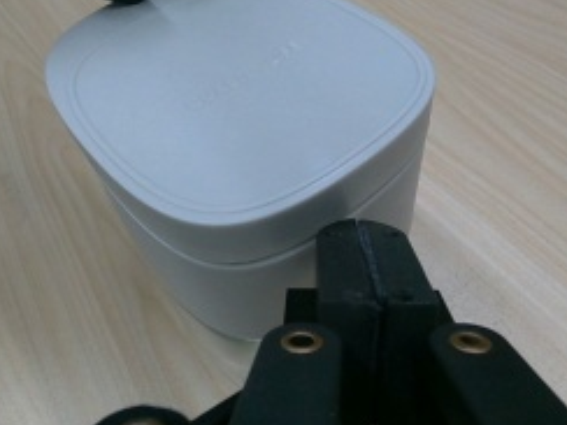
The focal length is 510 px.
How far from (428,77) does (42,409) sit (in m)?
0.178

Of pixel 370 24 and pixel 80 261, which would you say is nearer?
pixel 370 24

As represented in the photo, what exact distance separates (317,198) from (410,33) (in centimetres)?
24.9

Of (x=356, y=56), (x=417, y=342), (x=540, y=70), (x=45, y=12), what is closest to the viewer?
(x=417, y=342)

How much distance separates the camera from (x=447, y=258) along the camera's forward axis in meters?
0.213

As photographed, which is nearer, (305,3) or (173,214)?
(173,214)

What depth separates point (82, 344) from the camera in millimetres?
204

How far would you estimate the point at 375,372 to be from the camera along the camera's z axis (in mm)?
78

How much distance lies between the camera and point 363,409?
7.8cm

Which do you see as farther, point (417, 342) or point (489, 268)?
point (489, 268)

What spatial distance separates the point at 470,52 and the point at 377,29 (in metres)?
0.201

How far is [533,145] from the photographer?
24.7 cm

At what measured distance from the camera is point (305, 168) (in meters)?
0.098

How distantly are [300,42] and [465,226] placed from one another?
0.444 ft

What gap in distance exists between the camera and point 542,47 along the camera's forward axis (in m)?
0.292

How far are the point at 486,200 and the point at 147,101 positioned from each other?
17.1 centimetres

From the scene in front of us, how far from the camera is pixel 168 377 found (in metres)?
0.193

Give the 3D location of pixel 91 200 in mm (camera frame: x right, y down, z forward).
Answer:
(-92, -5, 249)

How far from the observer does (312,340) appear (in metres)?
0.071

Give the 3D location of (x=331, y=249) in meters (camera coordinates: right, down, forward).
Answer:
(0.009, 0.007, 0.089)

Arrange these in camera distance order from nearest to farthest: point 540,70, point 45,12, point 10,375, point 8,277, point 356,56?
1. point 356,56
2. point 10,375
3. point 8,277
4. point 540,70
5. point 45,12

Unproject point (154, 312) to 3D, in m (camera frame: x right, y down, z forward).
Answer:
(-0.053, 0.041, 0.209)

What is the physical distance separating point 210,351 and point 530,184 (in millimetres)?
164
